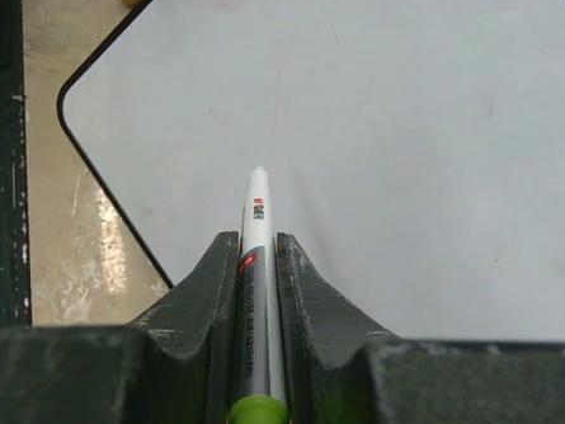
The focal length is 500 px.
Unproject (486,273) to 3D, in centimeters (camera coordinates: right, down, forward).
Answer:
(10.5, 3.1, 26.2)

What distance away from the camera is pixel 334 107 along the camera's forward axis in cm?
27.2

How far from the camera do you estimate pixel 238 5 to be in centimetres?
27.6

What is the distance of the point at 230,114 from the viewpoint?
29.5 cm

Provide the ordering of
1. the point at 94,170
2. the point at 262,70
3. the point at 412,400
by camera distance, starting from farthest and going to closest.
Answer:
1. the point at 94,170
2. the point at 262,70
3. the point at 412,400

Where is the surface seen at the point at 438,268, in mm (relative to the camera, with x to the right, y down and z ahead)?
(83, 30, 270)

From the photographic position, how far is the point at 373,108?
26.5 cm

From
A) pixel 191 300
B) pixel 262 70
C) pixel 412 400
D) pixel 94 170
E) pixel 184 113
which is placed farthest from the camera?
pixel 94 170

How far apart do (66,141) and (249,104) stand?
0.272 m

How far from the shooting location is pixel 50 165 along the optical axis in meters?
0.470

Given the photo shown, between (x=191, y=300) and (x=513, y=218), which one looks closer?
(x=191, y=300)

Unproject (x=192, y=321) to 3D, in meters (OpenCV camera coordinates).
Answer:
(-0.015, 0.018, 0.083)

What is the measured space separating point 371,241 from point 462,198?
0.053 meters

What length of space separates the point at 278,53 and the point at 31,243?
0.303m

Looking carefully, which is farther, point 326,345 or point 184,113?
point 184,113

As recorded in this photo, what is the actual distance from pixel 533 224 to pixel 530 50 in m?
0.085

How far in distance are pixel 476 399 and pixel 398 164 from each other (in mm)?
241

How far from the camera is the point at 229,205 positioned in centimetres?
30.8

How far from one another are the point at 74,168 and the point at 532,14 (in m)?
0.401

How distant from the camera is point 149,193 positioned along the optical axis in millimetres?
332

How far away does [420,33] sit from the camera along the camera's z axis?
0.813 feet

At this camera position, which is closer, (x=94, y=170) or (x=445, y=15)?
(x=445, y=15)

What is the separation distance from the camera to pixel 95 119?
13.09 inches
